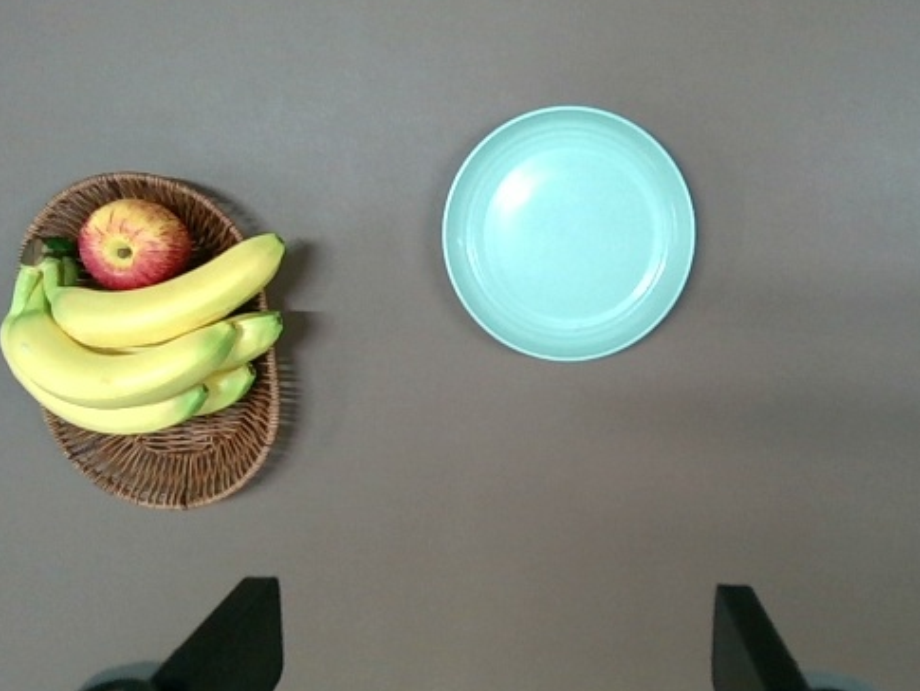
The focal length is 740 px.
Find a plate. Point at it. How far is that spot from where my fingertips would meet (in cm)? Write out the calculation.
Where the fingertips would meet: at (498, 626), depth ≈ 16.4 cm
Plate: at (570, 215), depth ≈ 59.5 cm
Ahead = object depth - fingertip depth = 59.5 - 16.4 = 43.1 cm
Right of the fingertips ≈ 3.1 cm
Down from the fingertips ≈ -16.9 cm
Straight-line distance = √(ahead² + right² + down²) = √(43.1² + 3.1² + (-16.9)²) = 46.4 cm
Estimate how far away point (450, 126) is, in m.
0.589
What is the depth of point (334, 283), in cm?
61.6
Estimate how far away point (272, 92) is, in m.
0.588
